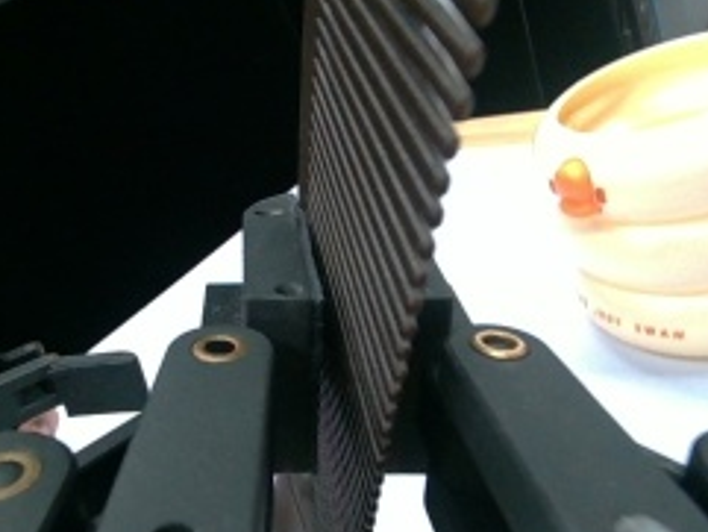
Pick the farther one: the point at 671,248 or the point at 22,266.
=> point at 22,266
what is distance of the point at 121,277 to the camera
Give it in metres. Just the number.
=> 1.238
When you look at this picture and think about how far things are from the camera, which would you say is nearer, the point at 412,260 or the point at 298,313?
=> point at 412,260
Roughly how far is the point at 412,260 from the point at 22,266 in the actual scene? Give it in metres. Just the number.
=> 1.222
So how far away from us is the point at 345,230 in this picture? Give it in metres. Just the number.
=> 0.086
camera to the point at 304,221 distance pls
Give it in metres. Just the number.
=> 0.115
